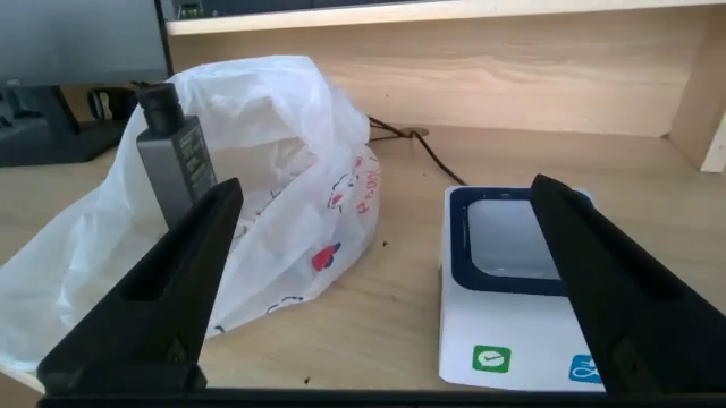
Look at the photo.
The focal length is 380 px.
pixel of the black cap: (161,107)
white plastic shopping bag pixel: (329,215)
